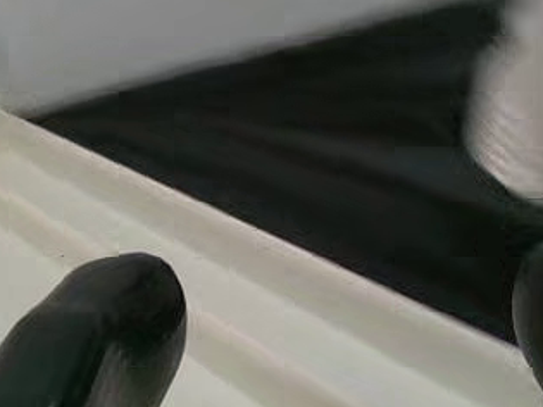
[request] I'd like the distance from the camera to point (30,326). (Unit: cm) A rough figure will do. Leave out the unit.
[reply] 7
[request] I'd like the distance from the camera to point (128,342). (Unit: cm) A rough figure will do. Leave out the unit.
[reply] 8
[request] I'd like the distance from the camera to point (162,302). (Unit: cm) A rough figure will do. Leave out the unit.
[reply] 9
